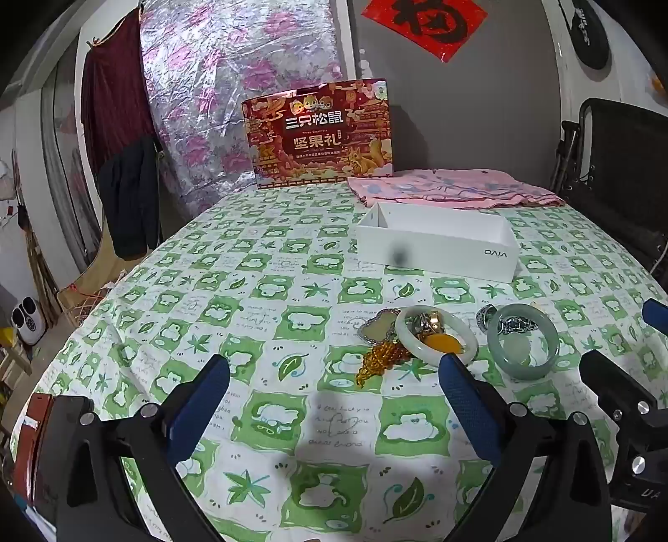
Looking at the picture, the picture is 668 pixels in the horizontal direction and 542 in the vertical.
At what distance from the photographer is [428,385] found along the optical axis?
0.160m

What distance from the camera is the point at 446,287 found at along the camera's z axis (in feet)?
0.815

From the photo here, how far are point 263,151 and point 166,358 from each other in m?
0.636

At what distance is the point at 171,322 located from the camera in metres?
0.238

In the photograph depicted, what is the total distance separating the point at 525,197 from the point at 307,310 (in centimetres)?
54.2

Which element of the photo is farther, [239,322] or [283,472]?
[239,322]

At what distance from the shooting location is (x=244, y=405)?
0.159 meters

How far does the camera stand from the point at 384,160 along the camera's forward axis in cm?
60.8

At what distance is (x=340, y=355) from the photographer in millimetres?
192

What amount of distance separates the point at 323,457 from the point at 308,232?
0.317m

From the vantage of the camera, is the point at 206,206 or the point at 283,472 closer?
the point at 283,472

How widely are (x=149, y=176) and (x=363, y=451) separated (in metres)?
1.028

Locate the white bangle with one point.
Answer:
[436,334]

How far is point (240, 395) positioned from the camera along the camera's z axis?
166mm

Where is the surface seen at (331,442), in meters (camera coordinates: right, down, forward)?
(-0.002, 0.096, 0.134)

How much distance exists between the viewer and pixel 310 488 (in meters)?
0.110

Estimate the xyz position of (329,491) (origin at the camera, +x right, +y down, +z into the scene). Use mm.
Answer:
(-3, 115, 108)

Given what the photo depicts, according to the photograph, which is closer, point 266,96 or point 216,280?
point 216,280
